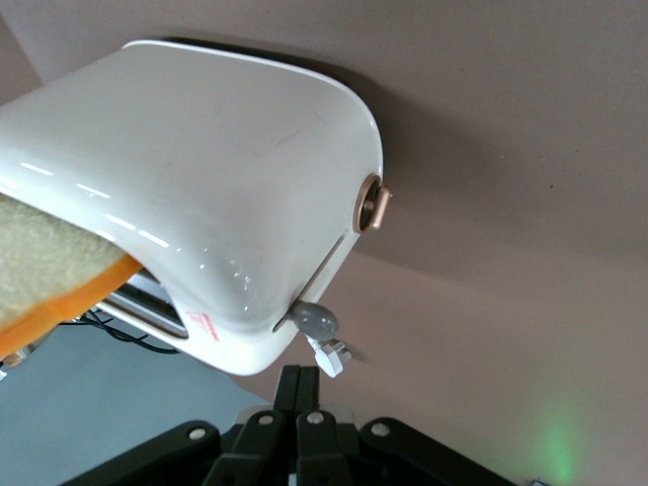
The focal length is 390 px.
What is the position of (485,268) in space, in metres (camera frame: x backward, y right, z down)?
(-0.302, 0.122, 0.020)

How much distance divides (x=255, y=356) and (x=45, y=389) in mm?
1655

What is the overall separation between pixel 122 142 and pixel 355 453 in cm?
17.5

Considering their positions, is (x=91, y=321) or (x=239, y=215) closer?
(x=239, y=215)

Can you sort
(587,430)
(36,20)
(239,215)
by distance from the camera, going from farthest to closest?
(587,430) → (36,20) → (239,215)

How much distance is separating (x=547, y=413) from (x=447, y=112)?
1.087 feet

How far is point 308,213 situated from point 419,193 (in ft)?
0.394

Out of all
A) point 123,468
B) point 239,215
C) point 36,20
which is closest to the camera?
point 123,468

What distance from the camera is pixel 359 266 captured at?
37.1 cm

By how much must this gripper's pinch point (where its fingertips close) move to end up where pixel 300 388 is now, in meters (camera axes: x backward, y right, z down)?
(0.025, 0.000, -0.005)

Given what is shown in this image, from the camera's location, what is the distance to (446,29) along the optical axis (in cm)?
20.6

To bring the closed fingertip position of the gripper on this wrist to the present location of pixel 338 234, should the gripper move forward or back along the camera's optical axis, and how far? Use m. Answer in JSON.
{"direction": "forward", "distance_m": 0.072}

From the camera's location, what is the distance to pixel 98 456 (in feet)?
4.137

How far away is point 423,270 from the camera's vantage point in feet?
1.098

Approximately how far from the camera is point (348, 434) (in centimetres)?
10.6

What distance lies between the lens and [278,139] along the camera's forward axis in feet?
0.645

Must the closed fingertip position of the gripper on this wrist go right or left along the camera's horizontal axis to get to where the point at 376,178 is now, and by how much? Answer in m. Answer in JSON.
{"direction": "right", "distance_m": 0.040}

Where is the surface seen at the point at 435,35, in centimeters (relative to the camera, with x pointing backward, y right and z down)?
(-21.0, 5.8, -11.3)

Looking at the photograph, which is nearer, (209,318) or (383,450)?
(383,450)

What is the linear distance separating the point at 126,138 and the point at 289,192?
3.41 inches

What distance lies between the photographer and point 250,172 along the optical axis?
0.180 meters

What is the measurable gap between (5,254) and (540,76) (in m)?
0.281

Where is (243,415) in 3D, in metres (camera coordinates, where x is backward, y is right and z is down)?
(-0.159, -0.035, 0.071)

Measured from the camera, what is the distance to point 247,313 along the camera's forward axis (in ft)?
0.576

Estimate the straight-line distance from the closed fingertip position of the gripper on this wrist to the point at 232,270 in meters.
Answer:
0.053

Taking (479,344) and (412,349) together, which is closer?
(479,344)

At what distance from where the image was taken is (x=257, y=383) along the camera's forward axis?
2.441 feet
